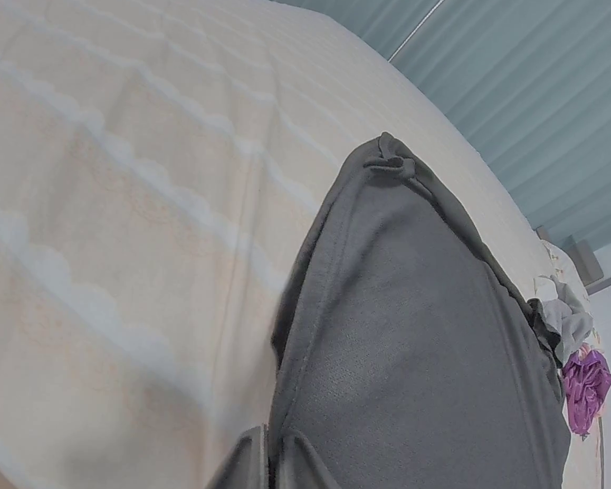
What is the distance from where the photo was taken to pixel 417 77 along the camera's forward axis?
4.392 feet

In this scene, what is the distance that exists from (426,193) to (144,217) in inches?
11.44

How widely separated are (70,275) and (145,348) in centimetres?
4.7

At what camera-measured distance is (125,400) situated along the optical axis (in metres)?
0.081

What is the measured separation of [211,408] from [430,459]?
139mm

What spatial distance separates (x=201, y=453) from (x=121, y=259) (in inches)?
3.66

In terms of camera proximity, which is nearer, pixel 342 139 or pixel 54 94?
pixel 54 94

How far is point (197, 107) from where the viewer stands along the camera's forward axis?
19.6 centimetres

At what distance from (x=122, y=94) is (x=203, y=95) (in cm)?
6.7

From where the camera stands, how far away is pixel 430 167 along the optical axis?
457mm

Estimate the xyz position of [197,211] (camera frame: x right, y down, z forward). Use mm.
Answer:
(-60, -20, 147)

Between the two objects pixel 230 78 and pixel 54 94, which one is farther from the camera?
pixel 230 78

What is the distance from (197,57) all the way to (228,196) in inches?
7.51

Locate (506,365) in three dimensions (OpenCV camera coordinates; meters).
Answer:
(0.210, 0.113, 0.231)

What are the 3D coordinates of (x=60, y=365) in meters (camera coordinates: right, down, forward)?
(-0.094, 0.043, 0.074)

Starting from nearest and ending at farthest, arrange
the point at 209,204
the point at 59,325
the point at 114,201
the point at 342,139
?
the point at 59,325
the point at 114,201
the point at 209,204
the point at 342,139

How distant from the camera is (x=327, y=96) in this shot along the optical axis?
1.189ft

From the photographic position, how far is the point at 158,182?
0.466ft

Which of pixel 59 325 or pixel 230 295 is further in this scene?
pixel 230 295

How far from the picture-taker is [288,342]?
0.417ft

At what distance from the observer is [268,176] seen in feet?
0.652

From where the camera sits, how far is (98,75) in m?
0.159

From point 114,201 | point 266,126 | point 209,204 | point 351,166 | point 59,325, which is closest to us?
point 59,325
